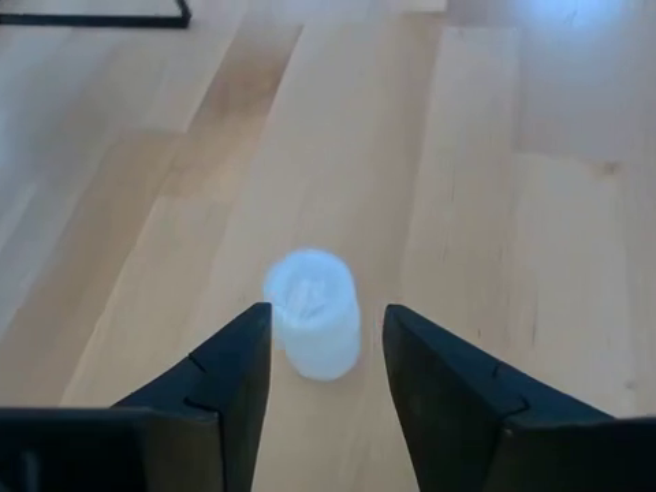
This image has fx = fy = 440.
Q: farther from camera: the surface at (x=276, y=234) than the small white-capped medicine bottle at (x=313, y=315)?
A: Yes
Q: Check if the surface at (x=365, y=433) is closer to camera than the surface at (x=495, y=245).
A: Yes
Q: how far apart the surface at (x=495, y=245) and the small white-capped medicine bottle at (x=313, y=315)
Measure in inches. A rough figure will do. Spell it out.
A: Four inches
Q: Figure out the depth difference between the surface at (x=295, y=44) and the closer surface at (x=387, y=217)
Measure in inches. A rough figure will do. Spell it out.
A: Three inches
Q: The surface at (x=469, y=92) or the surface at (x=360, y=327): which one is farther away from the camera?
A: The surface at (x=469, y=92)
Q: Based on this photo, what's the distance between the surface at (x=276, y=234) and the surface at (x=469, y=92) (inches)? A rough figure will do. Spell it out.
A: Six inches
